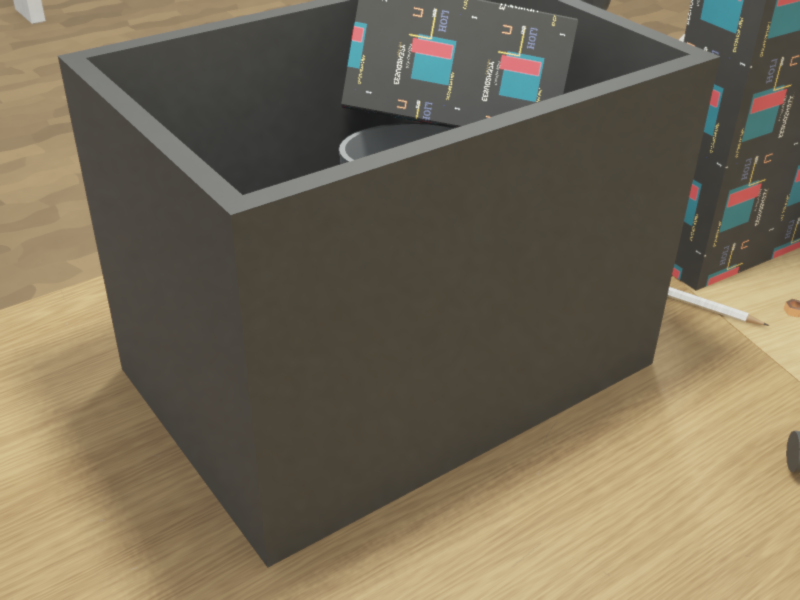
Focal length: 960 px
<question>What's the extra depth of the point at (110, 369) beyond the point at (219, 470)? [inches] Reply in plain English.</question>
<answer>Just about 4.6 inches.</answer>
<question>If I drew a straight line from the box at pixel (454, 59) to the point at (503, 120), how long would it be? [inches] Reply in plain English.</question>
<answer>It comes to 3.9 inches.</answer>
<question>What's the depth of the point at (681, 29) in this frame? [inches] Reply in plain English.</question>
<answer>Approximately 120.8 inches.</answer>
